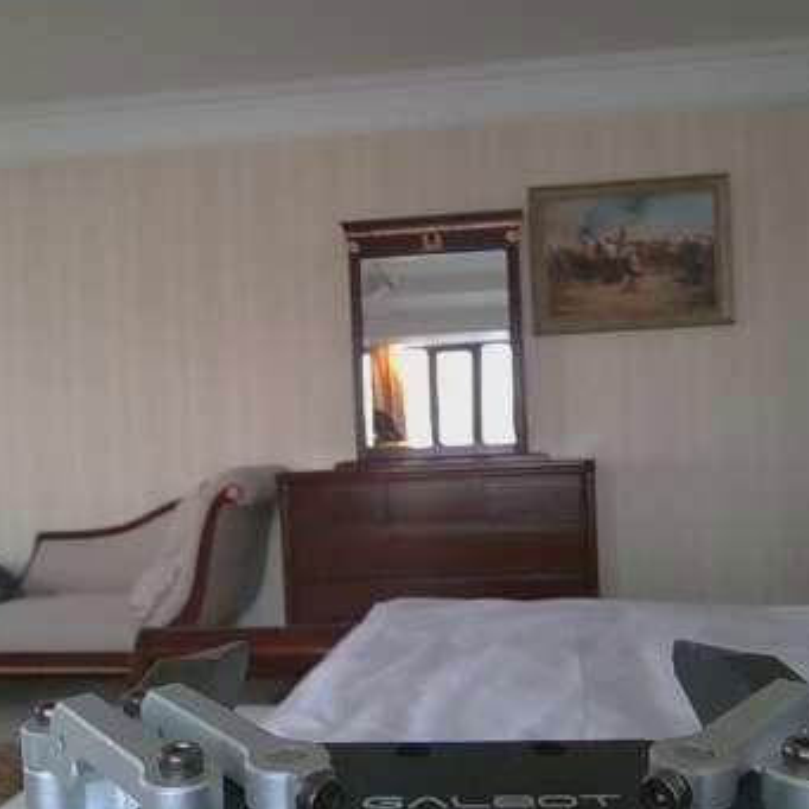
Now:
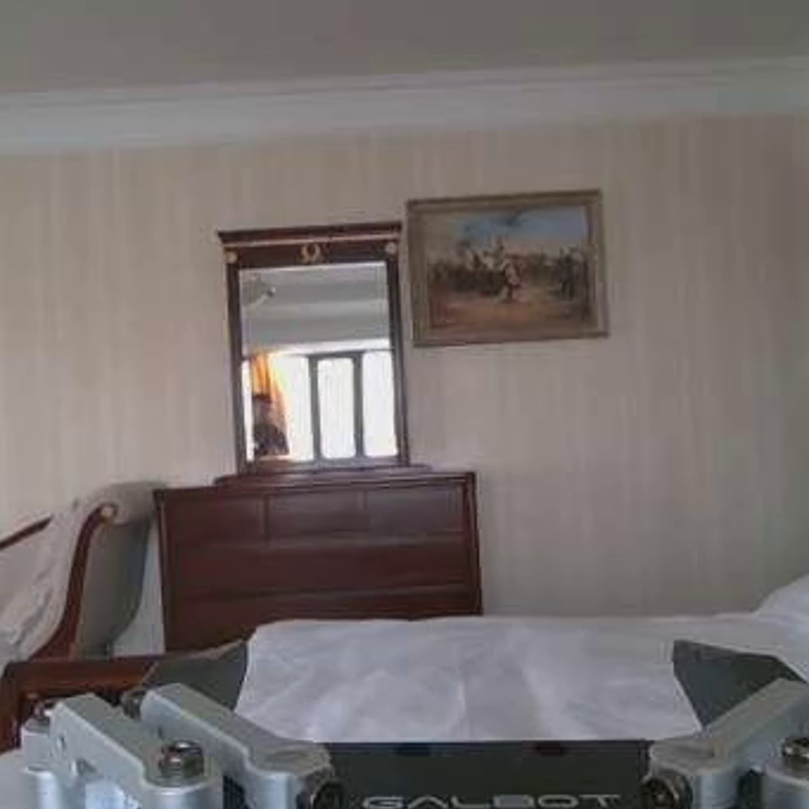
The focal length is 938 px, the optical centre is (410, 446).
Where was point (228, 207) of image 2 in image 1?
[352, 198]
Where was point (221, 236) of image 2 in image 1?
[345, 226]
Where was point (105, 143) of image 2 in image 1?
[235, 138]
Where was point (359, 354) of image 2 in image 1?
[478, 346]
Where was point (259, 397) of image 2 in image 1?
[380, 386]
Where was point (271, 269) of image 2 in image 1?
[393, 258]
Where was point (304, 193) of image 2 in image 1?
[426, 183]
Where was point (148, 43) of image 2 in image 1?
[276, 40]
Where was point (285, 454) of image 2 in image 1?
[404, 441]
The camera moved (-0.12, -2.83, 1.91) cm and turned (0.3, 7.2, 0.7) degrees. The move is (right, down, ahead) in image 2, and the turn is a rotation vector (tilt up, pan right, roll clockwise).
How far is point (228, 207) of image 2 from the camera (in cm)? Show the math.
Match in image 1: (352, 198)
Lens distortion: small
Without the rotation = (352, 198) rotated by (-0.3, -7.2, -0.7) degrees = (229, 201)
Parallax in y = 201 - 207 = -6 px, too small to triangulate
Estimated depth ≈ 382.1 cm
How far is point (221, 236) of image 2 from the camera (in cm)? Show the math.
Match in image 1: (345, 226)
Lens distortion: small
Without the rotation = (345, 226) rotated by (-0.3, -7.2, -0.7) degrees = (222, 229)
Parallax in y = 229 - 236 = -7 px, too small to triangulate
Estimated depth ≈ 370.4 cm
